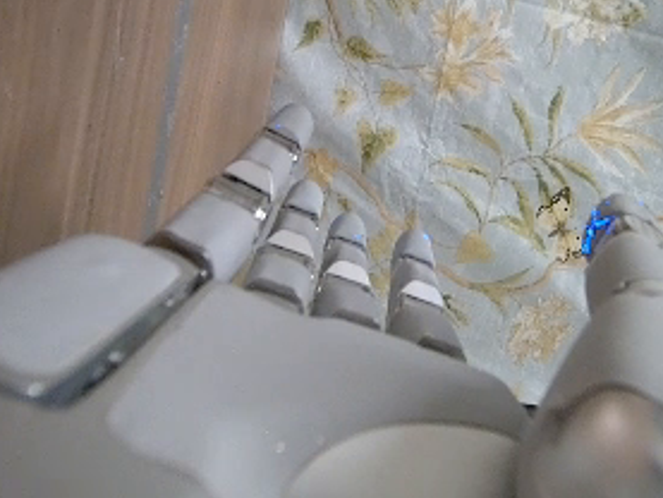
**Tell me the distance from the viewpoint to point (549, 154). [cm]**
57.0 cm.

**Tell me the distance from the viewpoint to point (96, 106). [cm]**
25.6 cm.

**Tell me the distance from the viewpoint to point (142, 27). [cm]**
27.9 cm.

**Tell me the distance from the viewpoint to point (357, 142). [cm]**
58.9 cm.

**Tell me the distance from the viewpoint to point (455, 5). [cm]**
53.5 cm.

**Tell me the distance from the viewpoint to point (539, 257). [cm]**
60.5 cm.

